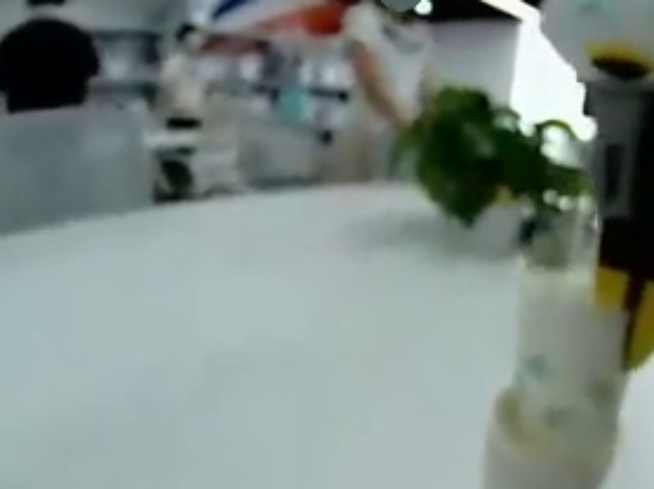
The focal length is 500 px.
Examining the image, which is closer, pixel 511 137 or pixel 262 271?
pixel 262 271

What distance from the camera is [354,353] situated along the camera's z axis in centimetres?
52.0

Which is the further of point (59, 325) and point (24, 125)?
point (24, 125)

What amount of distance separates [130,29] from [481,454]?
532.8 cm

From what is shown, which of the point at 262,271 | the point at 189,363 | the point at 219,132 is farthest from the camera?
the point at 219,132

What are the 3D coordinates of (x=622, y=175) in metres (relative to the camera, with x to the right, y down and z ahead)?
(0.128, -0.035, 0.192)

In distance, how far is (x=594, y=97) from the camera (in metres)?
0.200

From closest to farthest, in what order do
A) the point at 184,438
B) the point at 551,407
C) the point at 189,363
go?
the point at 551,407, the point at 184,438, the point at 189,363

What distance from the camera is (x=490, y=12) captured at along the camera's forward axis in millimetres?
5926

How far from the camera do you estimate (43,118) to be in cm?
98.3

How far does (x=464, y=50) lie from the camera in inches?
247.77

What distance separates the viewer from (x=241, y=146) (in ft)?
9.423

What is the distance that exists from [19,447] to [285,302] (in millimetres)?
382

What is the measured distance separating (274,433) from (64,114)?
964mm

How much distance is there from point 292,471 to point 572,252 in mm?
720

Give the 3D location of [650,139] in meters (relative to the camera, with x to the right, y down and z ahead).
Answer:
(0.139, -0.051, 0.183)

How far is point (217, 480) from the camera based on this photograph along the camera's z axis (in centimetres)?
32.4

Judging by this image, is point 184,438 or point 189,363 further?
point 189,363

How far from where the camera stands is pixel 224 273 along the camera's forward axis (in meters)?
0.737

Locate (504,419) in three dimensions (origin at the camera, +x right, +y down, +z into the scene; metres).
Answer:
(0.093, 0.089, 0.238)

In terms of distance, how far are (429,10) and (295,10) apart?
6.764 ft

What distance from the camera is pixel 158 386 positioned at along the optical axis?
1.434 ft

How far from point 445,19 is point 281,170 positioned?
15.525ft
